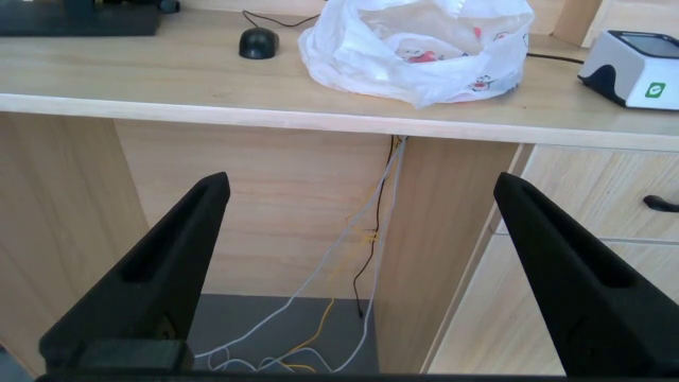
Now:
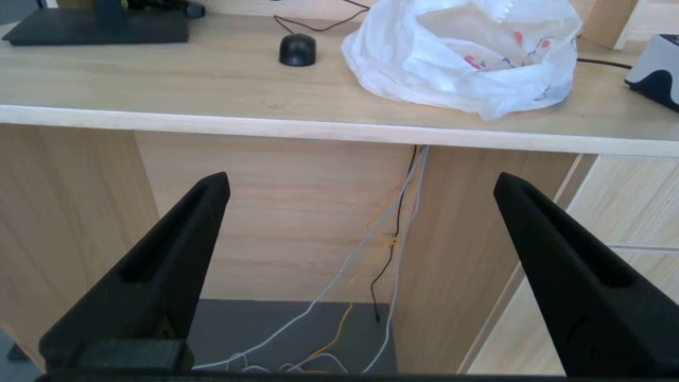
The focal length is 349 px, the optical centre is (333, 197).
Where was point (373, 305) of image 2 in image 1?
[356, 300]
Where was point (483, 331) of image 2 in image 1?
[443, 322]
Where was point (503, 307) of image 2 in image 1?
[459, 297]
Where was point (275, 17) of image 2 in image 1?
[244, 12]
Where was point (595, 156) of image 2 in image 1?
[532, 146]
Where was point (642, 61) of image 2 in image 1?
[592, 56]
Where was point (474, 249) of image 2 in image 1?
[437, 242]
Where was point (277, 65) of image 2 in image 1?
[237, 57]
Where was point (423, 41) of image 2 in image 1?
[354, 32]
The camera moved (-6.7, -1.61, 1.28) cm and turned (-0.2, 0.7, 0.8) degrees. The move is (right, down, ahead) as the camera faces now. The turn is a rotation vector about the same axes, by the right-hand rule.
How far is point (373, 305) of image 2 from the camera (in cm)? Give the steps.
Same point in image 1: (356, 300)
Lens distortion: small
Without the rotation = (356, 300) rotated by (0.2, -0.7, -0.8) degrees = (353, 298)
Disparity in x = 353 − 373 = -20 px
Pixels from centre = 353 − 333 = 20 px
Depth = (focal length × move right − pixels from centre × move ahead) / disparity = (349 × (-6.7) − 20 × 1.28) / (-20) = (-2338.3 − 25.6) / (-20) = -2363.9 / (-20) = 118.2 cm
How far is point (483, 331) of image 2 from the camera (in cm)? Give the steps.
Same point in image 1: (443, 322)
Lens distortion: small
Without the rotation = (443, 322) rotated by (0.2, -0.7, -0.8) degrees = (440, 319)
Disparity in x = 440 − 483 = -43 px
Pixels from centre = 440 − 333 = 107 px
Depth = (focal length × move right − pixels from centre × move ahead) / disparity = (349 × (-6.7) − 107 × 1.28) / (-43) = (-2338.3 − 136.96) / (-43) = -2475.26 / (-43) = 57.6 cm
